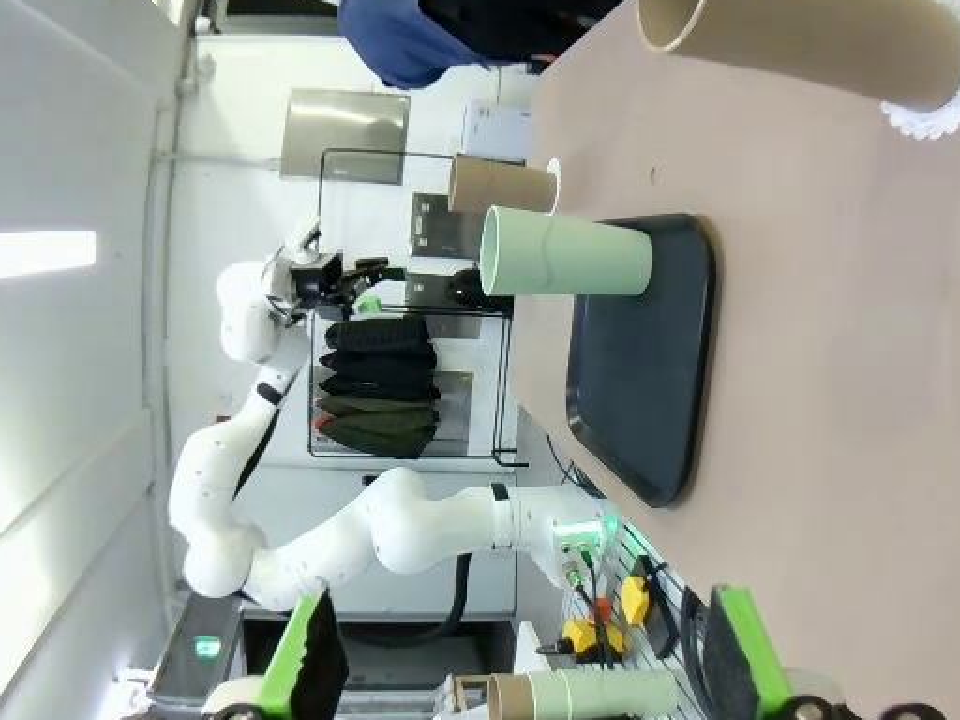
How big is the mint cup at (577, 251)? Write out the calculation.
Physical span ≈ 16.7 cm
Edge pixels: (480, 251), (651, 251)
Apparent span = 651 - 480 = 171 px
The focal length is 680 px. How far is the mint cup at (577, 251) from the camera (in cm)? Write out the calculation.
Distance = focal length · physical span / apparent span = 680 · 16.7 / 171 = 66.4 cm
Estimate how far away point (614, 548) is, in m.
1.059
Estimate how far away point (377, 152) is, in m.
3.791
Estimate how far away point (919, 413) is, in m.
0.309
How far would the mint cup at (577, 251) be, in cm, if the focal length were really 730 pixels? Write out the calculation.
Distance = focal length · physical span / apparent span = 730 · 16.7 / 171 = 71.3 cm
